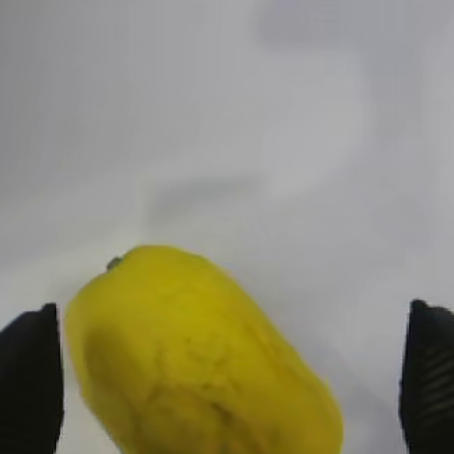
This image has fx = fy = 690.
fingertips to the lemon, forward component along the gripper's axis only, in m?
0.008 metres
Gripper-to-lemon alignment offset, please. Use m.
left: 0.003 metres and down: 0.020 metres
